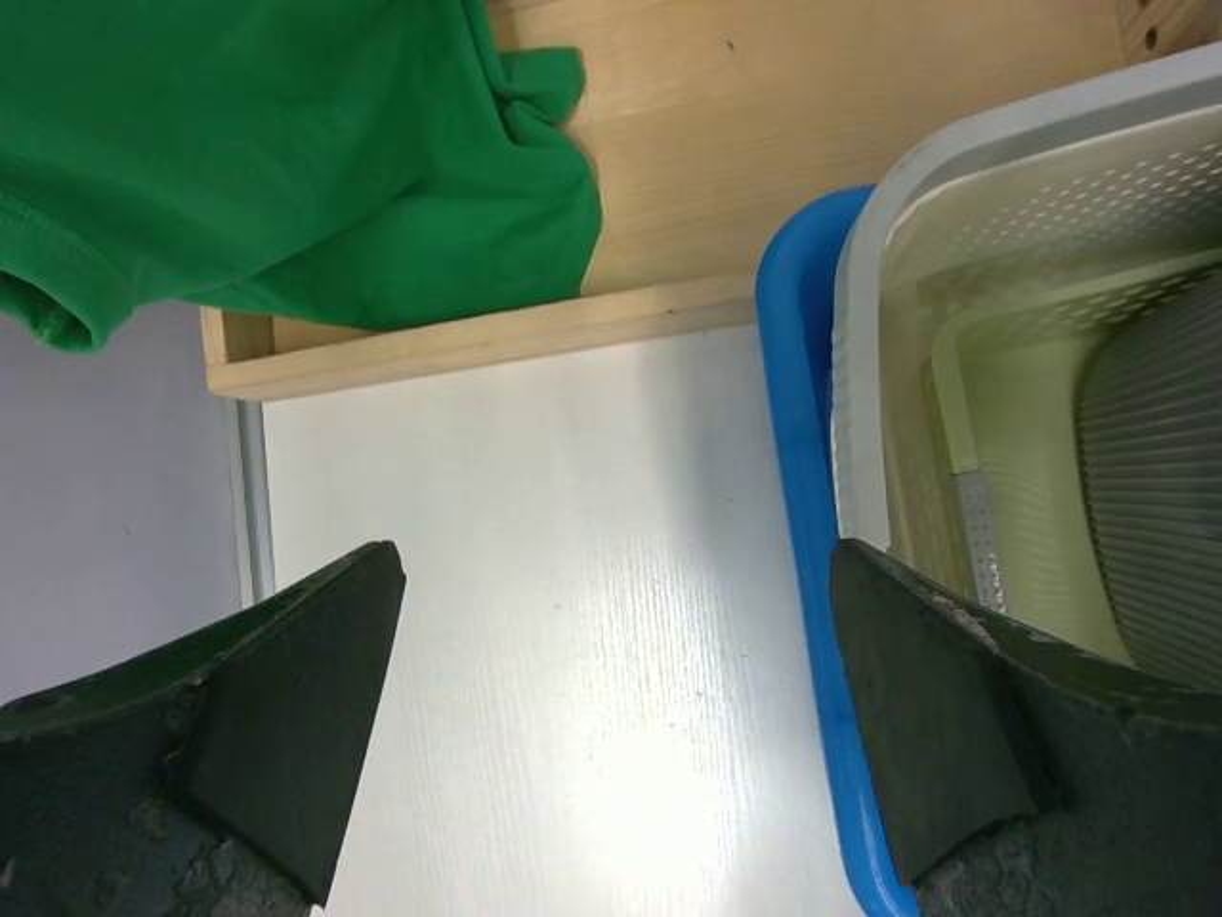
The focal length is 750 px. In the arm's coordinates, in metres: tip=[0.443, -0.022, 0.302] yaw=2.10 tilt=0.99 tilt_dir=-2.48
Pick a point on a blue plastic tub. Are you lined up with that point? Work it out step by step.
Blue plastic tub: pixel (795, 281)
Where the gripper would land, going straight down: (712, 538)
Gap right in the picture ≈ 0.045 m
Gap up in the picture ≈ 0.106 m
Picture right, in the arm's axes = (cos(yaw), sin(yaw)) = (cos(2.10), sin(2.10)) = (-0.505, 0.863)
Picture up, in the arm's axes = (-sin(yaw), cos(yaw)) = (-0.863, -0.505)
Move = gap right · picture right + gap up · picture up = 0.045 · (-0.505, 0.863) + 0.106 · (-0.863, -0.505) = (-0.114, -0.015) m
Target = tip + move = (0.443, -0.022) + (-0.114, -0.015) = (0.329, -0.037) m
Distance to move = √((-0.114)² + (-0.015)²) = 0.115 m
Lined up (within 0.02 m)? 0.115 ≥ 0.02, so no
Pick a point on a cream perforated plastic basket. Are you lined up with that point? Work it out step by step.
Cream perforated plastic basket: pixel (1079, 186)
Where the gripper would land, going straight down: (712, 538)
Gap right in the picture ≈ 0.131 m
Gap up in the picture ≈ 0.113 m
Picture right, in the arm's axes = (cos(yaw), sin(yaw)) = (cos(2.10), sin(2.10)) = (-0.505, 0.863)
Picture up, in the arm's axes = (-sin(yaw), cos(yaw)) = (-0.863, -0.505)
Move = gap right · picture right + gap up · picture up = 0.131 · (-0.505, 0.863) + 0.113 · (-0.863, -0.505) = (-0.164, 0.056) m
Target = tip + move = (0.443, -0.022) + (-0.164, 0.056) = (0.279, 0.034) m
Distance to move = √((-0.164)² + 0.056²) = 0.173 m
Lined up (within 0.02 m)? 0.173 ≥ 0.02, so no
